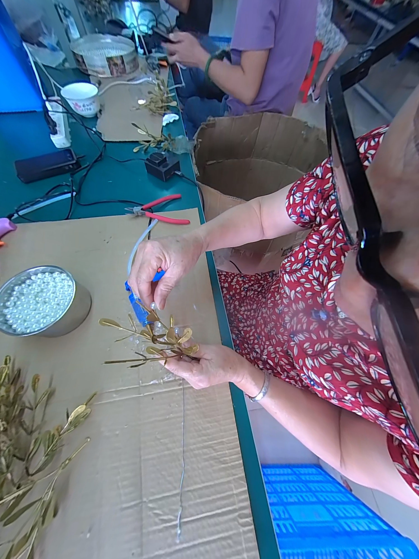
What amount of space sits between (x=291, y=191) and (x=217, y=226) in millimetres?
128

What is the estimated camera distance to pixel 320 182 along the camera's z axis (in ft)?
0.765

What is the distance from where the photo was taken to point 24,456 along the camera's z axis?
10.14 inches

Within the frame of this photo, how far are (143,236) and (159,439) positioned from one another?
0.392 meters

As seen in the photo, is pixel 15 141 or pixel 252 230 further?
pixel 15 141

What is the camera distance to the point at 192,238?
250 millimetres

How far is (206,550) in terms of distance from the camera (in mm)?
232

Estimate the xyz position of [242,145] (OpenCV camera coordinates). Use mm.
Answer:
(163, -661, 880)

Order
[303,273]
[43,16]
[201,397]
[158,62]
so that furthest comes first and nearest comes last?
1. [43,16]
2. [158,62]
3. [201,397]
4. [303,273]

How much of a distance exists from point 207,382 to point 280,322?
0.190m

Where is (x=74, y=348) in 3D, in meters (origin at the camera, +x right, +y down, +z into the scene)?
(-0.255, 0.130, 0.335)

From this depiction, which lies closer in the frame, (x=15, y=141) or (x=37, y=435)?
(x=37, y=435)

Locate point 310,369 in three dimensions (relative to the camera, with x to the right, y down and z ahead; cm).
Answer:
(14.0, 12.5, 24.8)

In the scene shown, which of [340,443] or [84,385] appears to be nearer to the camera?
[340,443]

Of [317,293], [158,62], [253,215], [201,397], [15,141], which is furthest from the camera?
[158,62]

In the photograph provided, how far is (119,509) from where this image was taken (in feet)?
0.787

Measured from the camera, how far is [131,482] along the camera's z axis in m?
0.252

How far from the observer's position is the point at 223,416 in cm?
29.4

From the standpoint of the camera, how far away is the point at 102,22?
1535mm

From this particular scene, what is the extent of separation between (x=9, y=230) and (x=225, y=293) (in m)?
0.554

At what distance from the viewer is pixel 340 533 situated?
1.752 ft

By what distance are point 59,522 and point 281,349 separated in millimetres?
408

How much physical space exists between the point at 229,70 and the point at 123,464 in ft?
3.961
